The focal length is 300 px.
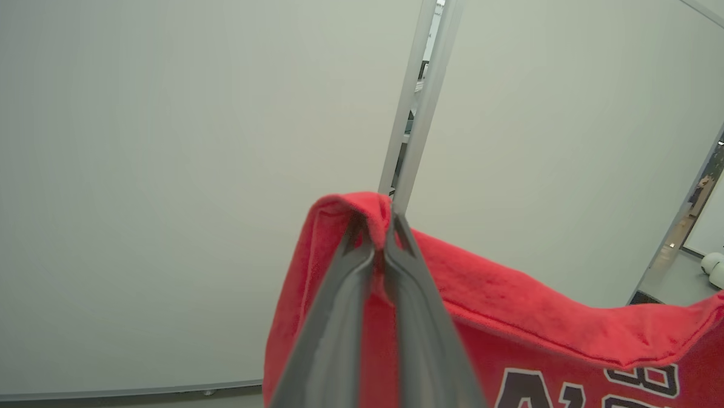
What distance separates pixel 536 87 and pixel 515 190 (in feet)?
0.860

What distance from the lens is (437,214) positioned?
746mm

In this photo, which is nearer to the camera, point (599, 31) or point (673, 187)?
point (599, 31)

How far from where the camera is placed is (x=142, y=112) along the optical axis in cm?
50.0

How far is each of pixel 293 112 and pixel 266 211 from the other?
212 millimetres

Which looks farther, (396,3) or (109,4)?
(396,3)

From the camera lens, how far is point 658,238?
38.82 inches

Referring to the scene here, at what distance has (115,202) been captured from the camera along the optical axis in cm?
53.8

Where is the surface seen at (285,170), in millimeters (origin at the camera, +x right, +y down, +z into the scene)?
(-155, -69, 605)

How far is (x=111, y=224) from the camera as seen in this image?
54.9 centimetres

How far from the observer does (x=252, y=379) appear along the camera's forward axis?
770mm

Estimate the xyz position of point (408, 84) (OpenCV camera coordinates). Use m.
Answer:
(0.098, -0.252, 0.614)

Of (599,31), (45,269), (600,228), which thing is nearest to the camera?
(45,269)

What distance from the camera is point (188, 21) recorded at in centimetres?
47.2

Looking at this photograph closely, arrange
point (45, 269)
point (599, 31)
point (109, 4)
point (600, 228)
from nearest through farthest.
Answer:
1. point (109, 4)
2. point (45, 269)
3. point (599, 31)
4. point (600, 228)

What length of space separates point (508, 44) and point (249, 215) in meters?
0.679

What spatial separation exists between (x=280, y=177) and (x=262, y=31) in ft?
0.876

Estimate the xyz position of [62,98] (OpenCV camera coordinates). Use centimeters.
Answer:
(-48.8, -17.2, 46.0)

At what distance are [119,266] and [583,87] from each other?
1.138 m

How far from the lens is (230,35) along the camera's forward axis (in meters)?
0.497

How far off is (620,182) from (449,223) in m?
0.579

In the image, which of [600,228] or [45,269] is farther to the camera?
[600,228]

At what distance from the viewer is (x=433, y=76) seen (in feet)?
2.060
